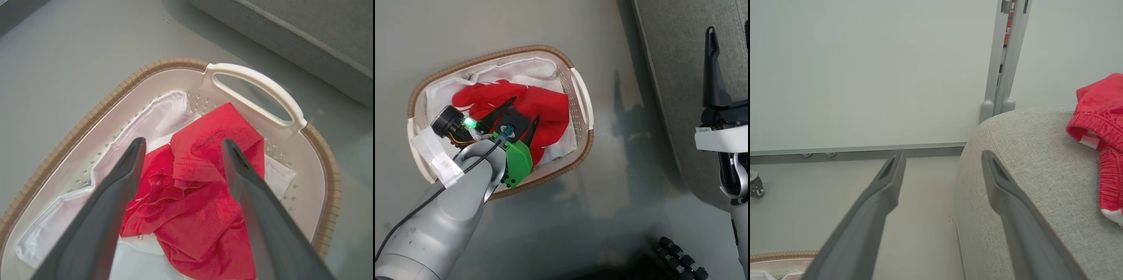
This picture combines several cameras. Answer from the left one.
Looking at this photo, is the grey seat seen at (318, 42) farther from the camera than the crumpled red garment seen at (197, 210)? Write 1 for yes and 0 for no. Answer: 1
How much farther off is pixel (344, 176) than the white liner sheet seen at (162, 117)? Answer: Estimated 0.075 meters.
Kindly provide the distance between the basket seen at (85, 121) and the handle seen at (257, 80). Answer: Roughly 0.173 meters.
How much distance lies between the grey seat seen at (318, 42) and the crumpled red garment seen at (197, 210), point to point? Answer: The distance is about 0.295 meters.
How far does the handle seen at (257, 80) lie from the point of view of this shot? Answer: About 0.185 meters.
How much farther off is pixel (218, 103) than the basket seen at (85, 121)? Answer: 0.061 meters.
